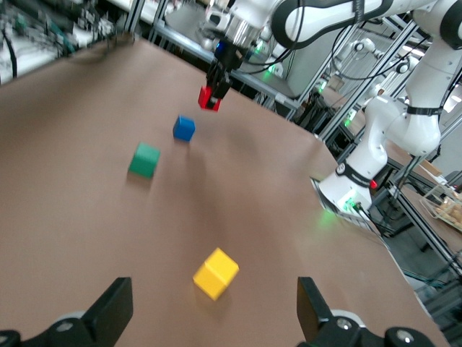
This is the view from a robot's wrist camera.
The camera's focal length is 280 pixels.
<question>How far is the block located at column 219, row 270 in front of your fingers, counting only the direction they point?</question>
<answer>28.0 centimetres</answer>
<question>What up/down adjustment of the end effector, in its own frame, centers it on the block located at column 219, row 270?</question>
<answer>down by 11.5 centimetres</answer>
